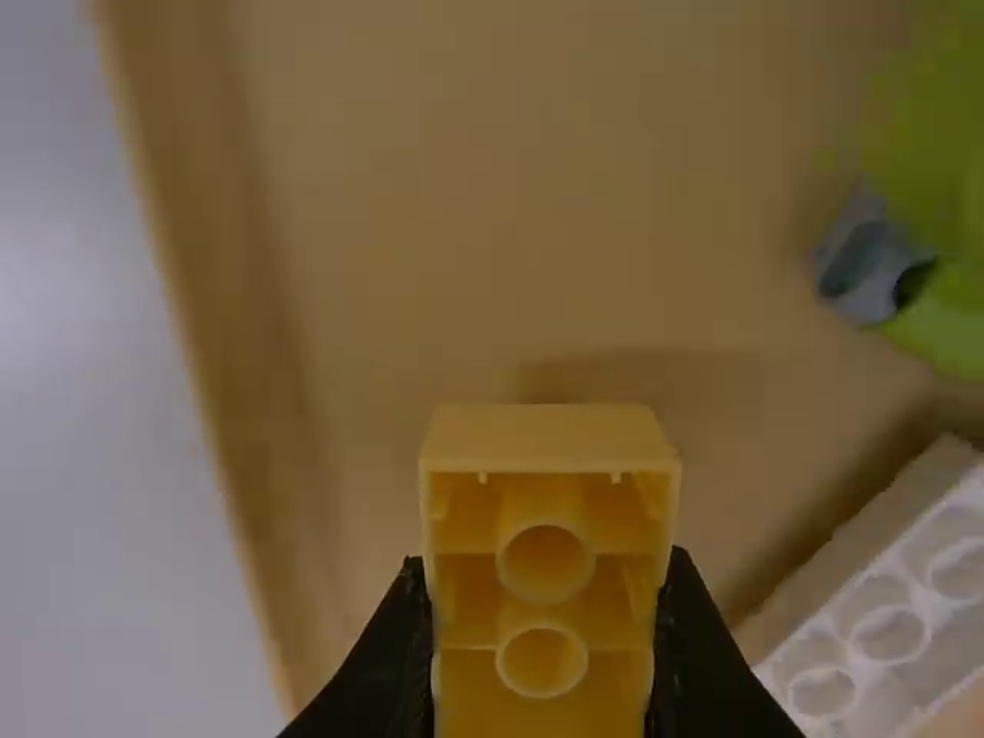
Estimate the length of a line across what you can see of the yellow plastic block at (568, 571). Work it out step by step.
Physical size ≈ 3.2 cm
Endpoints: (425, 571), (666, 571)
Size in pixels = 666 - 425 = 241 px
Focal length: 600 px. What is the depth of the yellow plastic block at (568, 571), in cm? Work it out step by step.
Depth = focal length · physical size / size in pixels = 600 · 3.2 / 241 = 8.0 cm
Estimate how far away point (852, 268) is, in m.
0.087
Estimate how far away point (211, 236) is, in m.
0.098
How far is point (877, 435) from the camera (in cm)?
10.7
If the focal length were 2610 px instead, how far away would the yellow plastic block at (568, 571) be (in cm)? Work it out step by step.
Depth = focal length · physical size / size in pixels = 2610 · 3.2 / 241 = 34.7 cm
